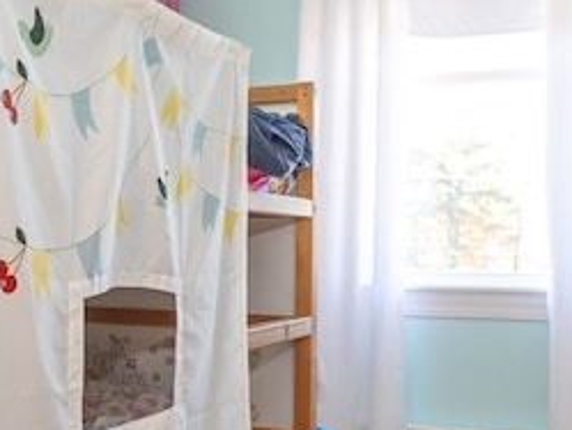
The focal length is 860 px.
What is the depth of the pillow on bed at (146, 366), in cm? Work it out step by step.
Opposite edges: (107, 369), (175, 368)
True size ≈ 15.6 cm
Apparent size = sqrt((175 - 107)^2 + (369 - 368)^2) = 68 px
Depth = focal length * true size / apparent size = 860 * 15.6 / 68 = 197.3 cm
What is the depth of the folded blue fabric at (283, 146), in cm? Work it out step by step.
Opposite edges: (277, 111), (277, 177)
True size ≈ 15.0 cm
Apparent size = 177 - 111 = 66 px
Depth = focal length * true size / apparent size = 860 * 15.0 / 66 = 195.5 cm
